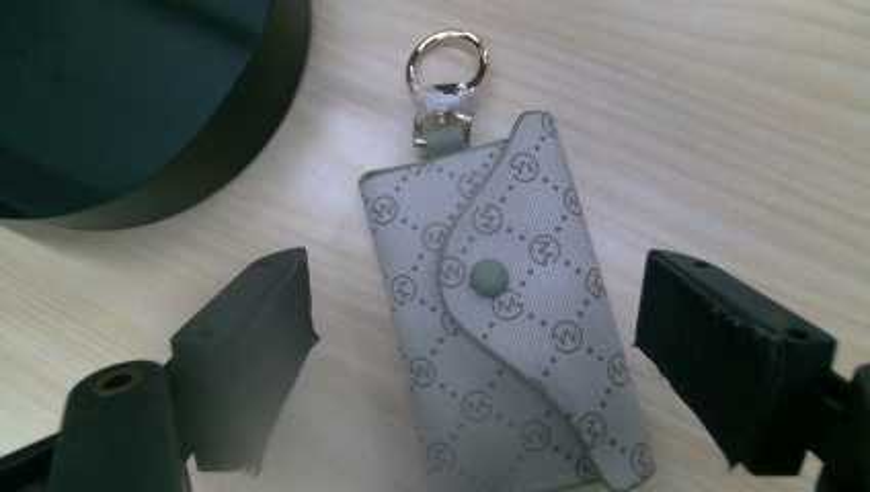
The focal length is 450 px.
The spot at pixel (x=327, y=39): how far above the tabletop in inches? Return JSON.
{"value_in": 0}
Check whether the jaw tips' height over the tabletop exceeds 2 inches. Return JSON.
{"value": false}
